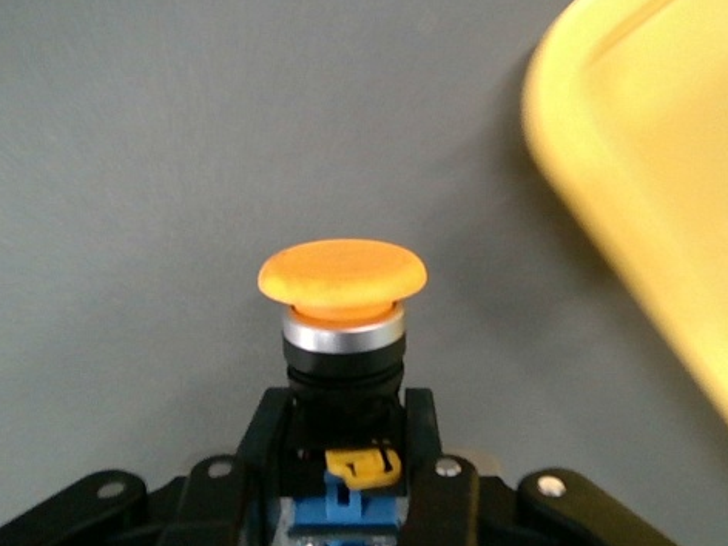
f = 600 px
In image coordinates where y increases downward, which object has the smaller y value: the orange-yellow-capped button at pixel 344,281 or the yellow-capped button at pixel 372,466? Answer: The orange-yellow-capped button.
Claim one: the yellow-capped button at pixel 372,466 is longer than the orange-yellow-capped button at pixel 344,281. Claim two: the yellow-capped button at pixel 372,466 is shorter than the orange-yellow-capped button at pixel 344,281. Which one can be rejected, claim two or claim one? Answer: Claim one.
